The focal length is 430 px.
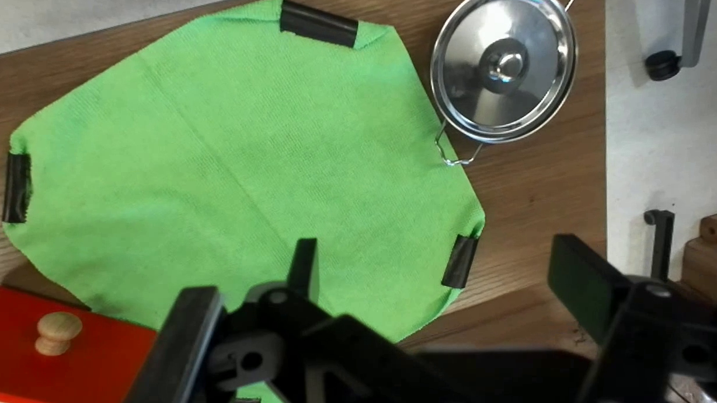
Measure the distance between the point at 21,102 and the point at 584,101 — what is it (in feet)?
1.322

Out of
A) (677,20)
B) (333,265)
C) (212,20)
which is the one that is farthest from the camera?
(677,20)

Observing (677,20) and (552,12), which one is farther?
(677,20)

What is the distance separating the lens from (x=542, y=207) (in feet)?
1.196

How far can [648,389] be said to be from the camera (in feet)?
0.235

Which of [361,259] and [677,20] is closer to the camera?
[361,259]

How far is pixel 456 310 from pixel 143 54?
12.60 inches

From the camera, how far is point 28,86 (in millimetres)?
279

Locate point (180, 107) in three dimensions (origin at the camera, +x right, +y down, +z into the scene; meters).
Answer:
(-0.121, -0.064, 0.293)

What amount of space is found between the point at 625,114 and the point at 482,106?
110.4 cm

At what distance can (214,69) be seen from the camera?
0.951ft

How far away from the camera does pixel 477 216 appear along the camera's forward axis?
1.167 feet

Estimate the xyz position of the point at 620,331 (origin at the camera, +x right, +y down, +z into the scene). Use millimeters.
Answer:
(54, 27, 87)

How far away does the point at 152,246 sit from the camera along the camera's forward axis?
0.320 meters

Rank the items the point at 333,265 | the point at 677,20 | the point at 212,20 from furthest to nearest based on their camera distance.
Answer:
1. the point at 677,20
2. the point at 333,265
3. the point at 212,20

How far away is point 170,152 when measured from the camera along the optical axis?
0.302 metres

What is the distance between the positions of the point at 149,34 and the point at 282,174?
0.124m

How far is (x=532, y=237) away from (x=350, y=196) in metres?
0.169

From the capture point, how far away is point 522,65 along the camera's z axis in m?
0.308

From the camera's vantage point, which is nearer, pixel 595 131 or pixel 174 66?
pixel 174 66

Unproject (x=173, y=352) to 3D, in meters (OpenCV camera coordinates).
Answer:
(-0.038, 0.031, 0.088)

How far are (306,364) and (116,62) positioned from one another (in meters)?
0.269

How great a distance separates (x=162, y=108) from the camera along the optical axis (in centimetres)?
29.2
